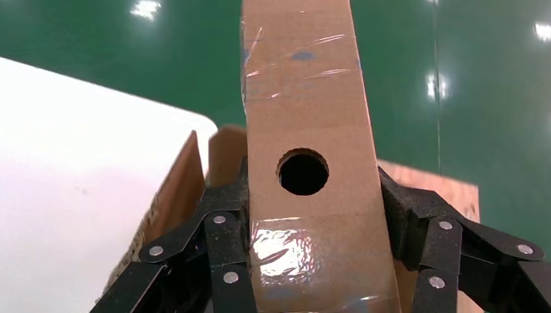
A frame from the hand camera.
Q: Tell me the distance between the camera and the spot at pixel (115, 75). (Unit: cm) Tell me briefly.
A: Looks like 63.0 cm.
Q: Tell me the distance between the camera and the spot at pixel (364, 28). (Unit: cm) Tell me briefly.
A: Looks like 73.1 cm.
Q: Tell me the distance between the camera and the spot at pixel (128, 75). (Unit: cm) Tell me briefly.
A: Looks like 63.1 cm.
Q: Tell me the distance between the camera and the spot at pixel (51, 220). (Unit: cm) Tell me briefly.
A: Looks like 51.0 cm.
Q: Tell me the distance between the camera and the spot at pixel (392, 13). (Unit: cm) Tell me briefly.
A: Looks like 75.7 cm.
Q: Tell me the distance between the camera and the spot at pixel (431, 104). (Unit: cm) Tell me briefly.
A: Looks like 65.8 cm.
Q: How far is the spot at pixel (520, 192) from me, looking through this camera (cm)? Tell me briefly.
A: About 59.2 cm from the camera.
